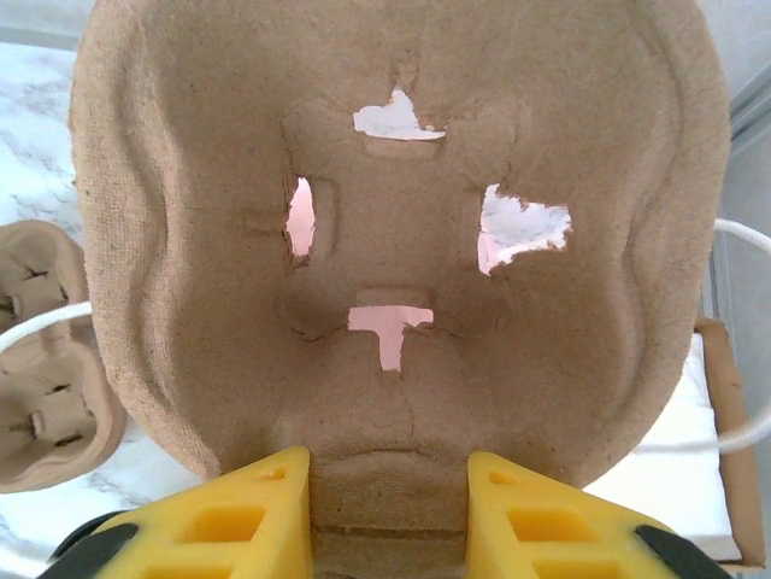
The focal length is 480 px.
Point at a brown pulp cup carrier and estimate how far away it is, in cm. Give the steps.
Pixel: (587, 105)
Edge pixels: (90, 289), (699, 289)
Size in pixels = 699 - 90 = 609 px
Real size ≈ 10.3 cm
Distance from the camera = focal length * real size / size in pixels = 480 * 10.3 / 609 = 8.1 cm
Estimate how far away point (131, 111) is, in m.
0.075
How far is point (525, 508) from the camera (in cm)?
7.0
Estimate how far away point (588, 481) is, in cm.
8.7
